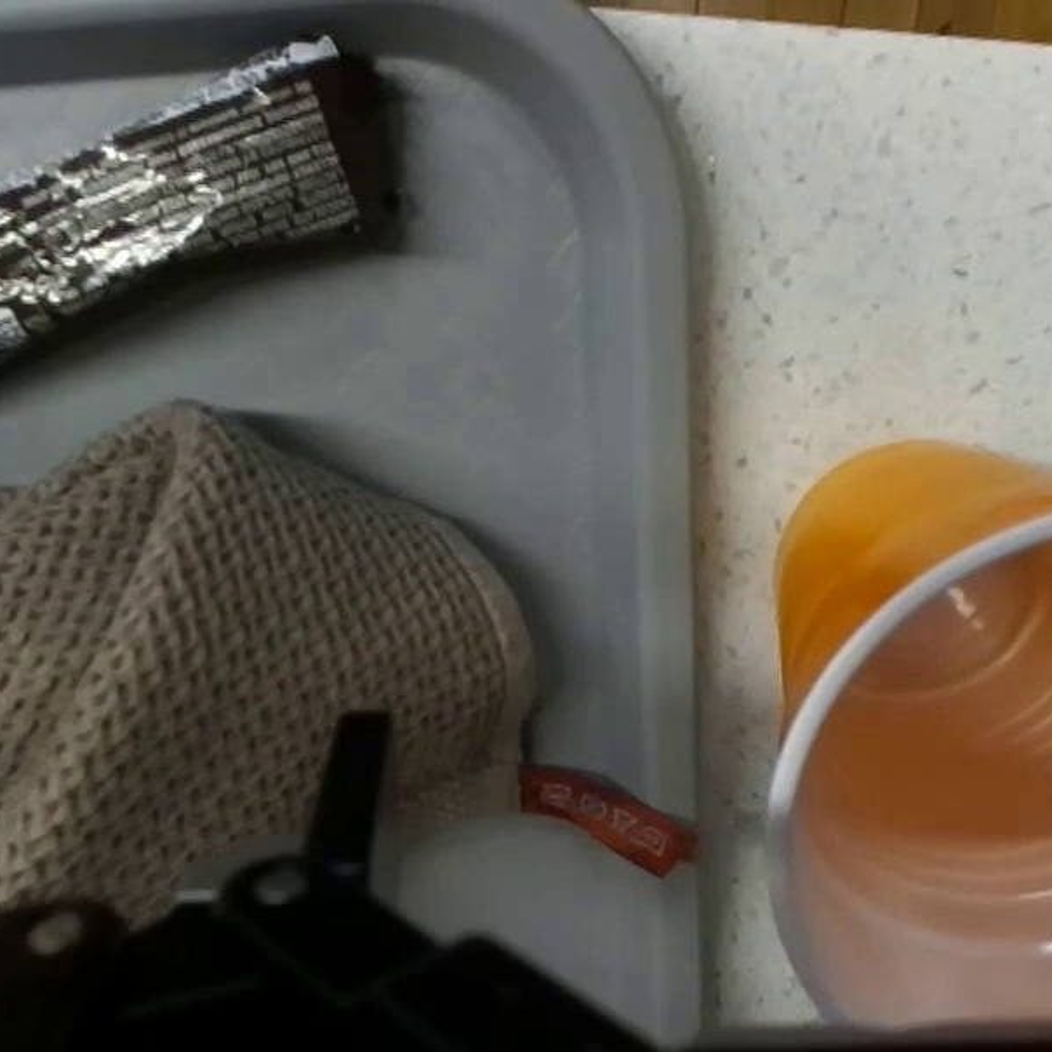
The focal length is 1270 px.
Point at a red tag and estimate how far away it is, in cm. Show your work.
Pixel: (605, 818)
Edges: (520, 774), (691, 857)
Apparent size = √((691 − 520)² + (857 − 774)²) = 190 px
Real size ≈ 4.4 cm
Depth = focal length × real size ÷ apparent size = 1270 × 4.4 ÷ 190 = 29.4 cm
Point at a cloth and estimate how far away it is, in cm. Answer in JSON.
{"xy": [126, 679], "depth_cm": 20.8}
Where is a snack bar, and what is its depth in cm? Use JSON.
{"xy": [82, 235], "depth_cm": 23.1}
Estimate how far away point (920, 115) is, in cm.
24.5
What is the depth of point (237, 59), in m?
0.243
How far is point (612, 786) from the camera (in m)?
0.286
